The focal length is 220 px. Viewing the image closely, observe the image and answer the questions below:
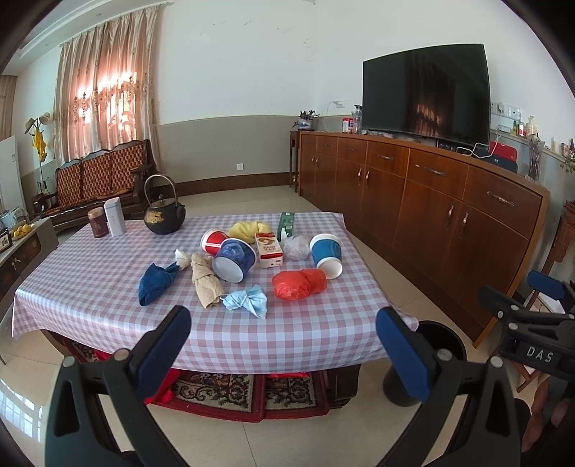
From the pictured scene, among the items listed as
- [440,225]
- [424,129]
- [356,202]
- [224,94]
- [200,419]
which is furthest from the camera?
[224,94]

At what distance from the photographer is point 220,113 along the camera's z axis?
2328 mm

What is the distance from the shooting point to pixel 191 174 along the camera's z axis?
2.579 m

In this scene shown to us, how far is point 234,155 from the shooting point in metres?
2.629

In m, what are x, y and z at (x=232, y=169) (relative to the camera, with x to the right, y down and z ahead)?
(-0.629, -0.993, 2.709)

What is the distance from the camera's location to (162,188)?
2506mm

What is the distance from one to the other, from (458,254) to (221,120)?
2.742 meters

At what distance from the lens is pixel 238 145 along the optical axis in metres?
2.575

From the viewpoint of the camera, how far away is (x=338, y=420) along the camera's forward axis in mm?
517

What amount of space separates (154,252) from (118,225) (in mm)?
261

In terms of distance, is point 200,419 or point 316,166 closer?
point 200,419

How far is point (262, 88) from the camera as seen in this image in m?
2.311

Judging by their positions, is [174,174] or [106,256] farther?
[174,174]

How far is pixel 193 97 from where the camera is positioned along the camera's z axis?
2.119 m

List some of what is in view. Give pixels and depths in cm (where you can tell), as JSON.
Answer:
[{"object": "black teapot", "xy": [164, 216], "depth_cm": 60.9}, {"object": "dark blue cloth", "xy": [155, 282], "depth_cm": 37.8}, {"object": "checked tablecloth", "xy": [108, 309], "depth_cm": 34.1}, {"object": "clear bag", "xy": [297, 247]}, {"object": "green box", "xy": [286, 225], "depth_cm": 56.4}, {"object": "small carton", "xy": [269, 250], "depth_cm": 49.0}]

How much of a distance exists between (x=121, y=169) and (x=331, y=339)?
112.26 inches

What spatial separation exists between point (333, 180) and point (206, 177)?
1.694 metres

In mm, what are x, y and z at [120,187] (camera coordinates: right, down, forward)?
(-1925, -700, 2076)
